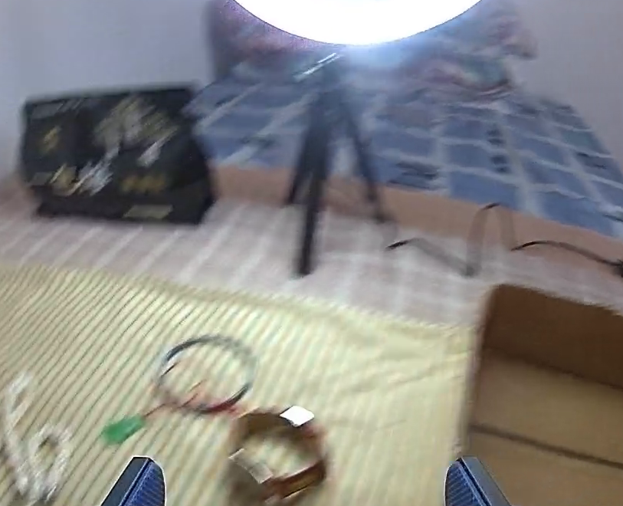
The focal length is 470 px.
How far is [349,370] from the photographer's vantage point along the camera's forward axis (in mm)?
328

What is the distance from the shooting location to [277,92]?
105.8cm

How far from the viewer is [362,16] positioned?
35.8 cm

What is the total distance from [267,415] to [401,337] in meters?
0.13

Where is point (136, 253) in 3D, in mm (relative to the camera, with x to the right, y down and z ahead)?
(-174, -4, 452)

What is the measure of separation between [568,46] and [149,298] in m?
1.53

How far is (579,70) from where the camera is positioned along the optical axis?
1.32 metres

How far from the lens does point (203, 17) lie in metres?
1.07

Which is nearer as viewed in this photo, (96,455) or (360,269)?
(96,455)

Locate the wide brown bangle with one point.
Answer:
[280,458]

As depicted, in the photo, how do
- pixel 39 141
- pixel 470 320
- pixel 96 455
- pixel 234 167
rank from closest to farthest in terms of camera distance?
pixel 96 455
pixel 470 320
pixel 39 141
pixel 234 167

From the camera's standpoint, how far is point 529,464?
255mm

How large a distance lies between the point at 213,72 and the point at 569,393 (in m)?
1.16

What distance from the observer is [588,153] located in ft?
3.04

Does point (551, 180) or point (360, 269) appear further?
point (551, 180)

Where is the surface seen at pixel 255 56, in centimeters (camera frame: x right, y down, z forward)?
(-13.7, -50.4, 112.3)

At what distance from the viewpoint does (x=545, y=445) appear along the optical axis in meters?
0.27

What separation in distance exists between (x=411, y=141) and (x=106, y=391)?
675 millimetres
